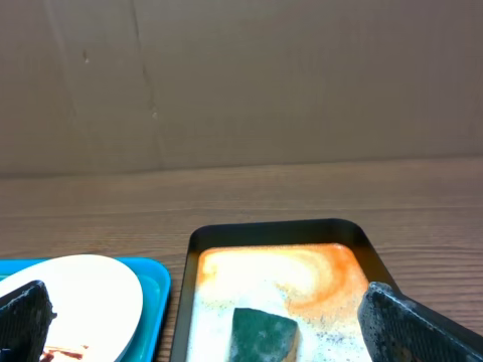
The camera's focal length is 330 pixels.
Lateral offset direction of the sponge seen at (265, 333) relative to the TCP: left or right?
right
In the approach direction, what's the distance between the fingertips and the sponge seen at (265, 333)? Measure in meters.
0.111
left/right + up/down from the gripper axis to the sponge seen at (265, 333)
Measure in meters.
right: 0.047, then down: 0.145
